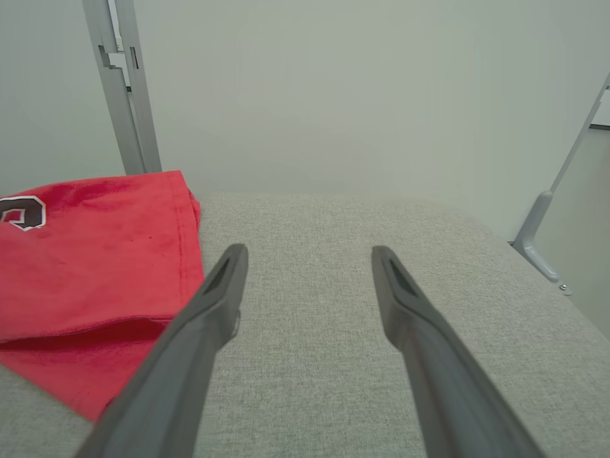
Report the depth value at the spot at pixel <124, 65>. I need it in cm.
I'd say 55.4cm.

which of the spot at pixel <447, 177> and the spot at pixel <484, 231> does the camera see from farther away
That would be the spot at pixel <447, 177>.

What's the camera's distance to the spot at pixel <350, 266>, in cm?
28.3cm from the camera.

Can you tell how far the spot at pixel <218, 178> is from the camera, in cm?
Estimated at 69.3cm.

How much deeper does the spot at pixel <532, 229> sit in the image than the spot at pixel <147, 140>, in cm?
Something like 22.8cm.

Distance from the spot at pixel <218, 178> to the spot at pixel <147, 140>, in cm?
It comes to 16.1cm.

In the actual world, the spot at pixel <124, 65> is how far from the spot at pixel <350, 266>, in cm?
About 56.6cm apart.

